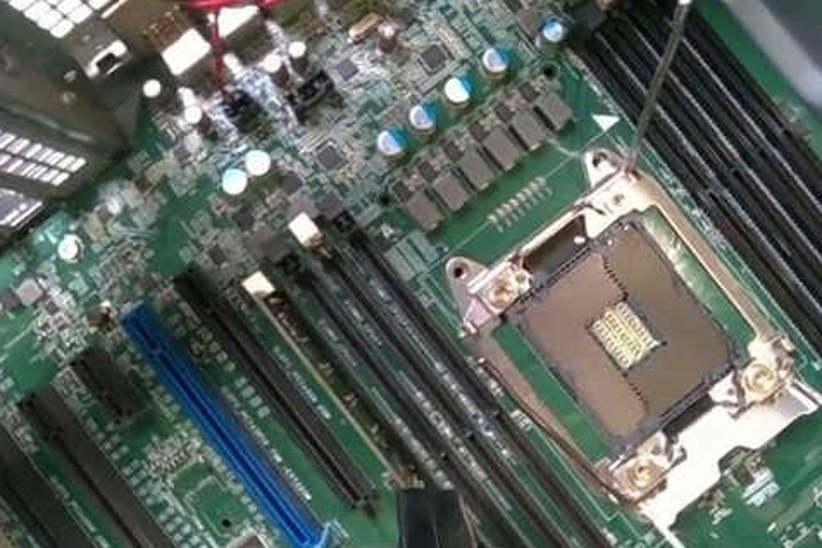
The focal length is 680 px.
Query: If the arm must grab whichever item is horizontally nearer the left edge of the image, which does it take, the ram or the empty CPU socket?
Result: the ram
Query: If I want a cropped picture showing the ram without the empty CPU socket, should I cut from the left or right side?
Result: right
